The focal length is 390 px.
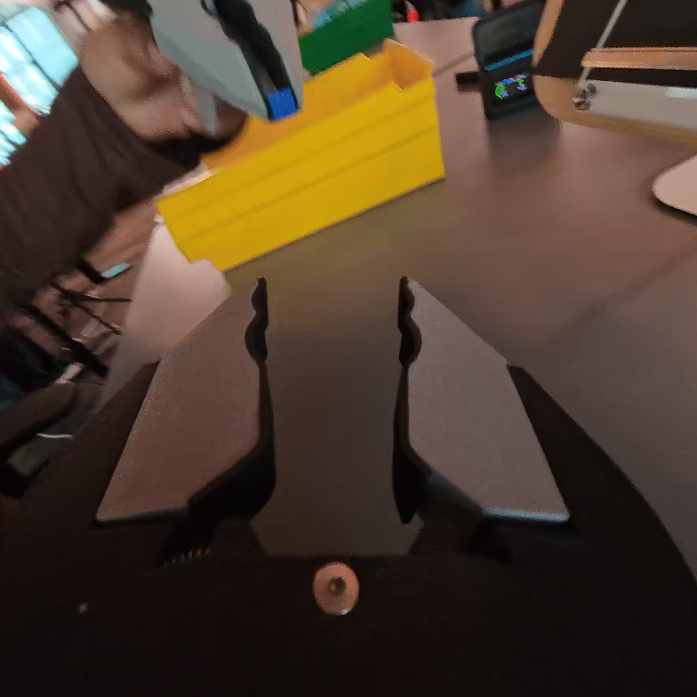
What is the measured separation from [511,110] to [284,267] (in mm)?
303

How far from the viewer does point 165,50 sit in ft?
0.519

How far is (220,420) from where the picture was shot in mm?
78

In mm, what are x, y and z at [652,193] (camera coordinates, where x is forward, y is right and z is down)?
(264, 201, -105)

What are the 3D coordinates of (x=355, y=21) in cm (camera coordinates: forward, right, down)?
(99.6, 1.4, -88.9)

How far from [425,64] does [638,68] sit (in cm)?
19.0

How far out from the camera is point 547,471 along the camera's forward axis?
0.073m

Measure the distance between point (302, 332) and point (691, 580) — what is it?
26.9 centimetres

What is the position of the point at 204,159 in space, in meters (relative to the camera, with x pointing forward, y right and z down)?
(0.516, -0.201, -0.264)

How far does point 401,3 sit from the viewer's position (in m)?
2.576

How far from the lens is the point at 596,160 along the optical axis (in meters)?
0.311

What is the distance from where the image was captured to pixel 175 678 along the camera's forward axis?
4.5 centimetres

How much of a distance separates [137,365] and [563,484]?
386 mm

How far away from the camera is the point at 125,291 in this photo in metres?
2.658

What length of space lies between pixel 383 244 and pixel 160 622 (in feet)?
1.084

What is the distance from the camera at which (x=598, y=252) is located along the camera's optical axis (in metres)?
0.248

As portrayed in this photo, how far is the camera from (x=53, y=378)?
6.539ft

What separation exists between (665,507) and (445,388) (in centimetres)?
12.7
